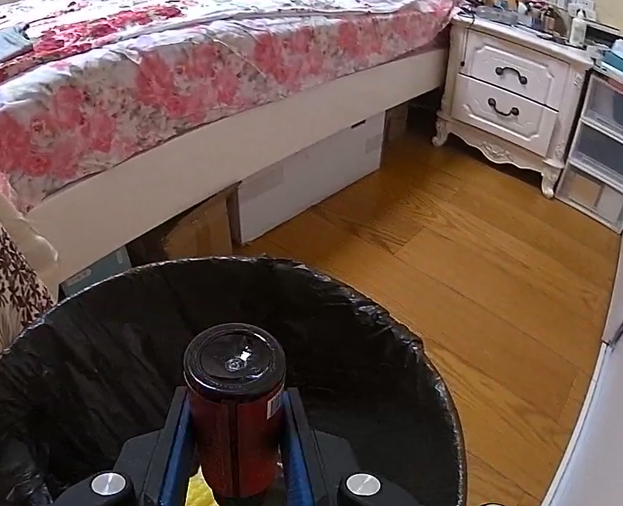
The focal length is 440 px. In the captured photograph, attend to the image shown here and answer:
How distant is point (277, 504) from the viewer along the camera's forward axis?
0.813ft

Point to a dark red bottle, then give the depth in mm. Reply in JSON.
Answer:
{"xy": [238, 411], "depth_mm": 91}

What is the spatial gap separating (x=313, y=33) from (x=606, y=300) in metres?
1.09

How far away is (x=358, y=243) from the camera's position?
3.948 ft

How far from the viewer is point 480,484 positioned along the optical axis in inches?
27.52

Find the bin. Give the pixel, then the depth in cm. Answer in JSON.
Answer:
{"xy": [379, 348], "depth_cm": 25.1}

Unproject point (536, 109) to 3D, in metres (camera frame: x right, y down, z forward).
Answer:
(0.818, -0.517, 1.364)

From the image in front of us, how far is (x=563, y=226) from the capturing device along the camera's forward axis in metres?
1.36

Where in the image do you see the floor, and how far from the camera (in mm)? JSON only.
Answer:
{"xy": [450, 262], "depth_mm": 1172}

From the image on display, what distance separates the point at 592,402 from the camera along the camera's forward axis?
81.4 centimetres

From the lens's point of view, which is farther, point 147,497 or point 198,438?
point 198,438

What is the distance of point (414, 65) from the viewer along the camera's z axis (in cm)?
136.1

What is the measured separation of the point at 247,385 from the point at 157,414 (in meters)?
0.22

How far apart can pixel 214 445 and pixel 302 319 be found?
0.19 meters

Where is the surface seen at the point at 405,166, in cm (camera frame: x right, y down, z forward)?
(34.8, -31.7, 156.3)

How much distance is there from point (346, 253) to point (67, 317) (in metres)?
0.96

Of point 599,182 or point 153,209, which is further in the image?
point 599,182

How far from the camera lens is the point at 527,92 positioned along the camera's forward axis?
4.442 feet

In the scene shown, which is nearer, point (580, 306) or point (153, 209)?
point (153, 209)

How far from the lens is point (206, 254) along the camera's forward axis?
1.04 meters
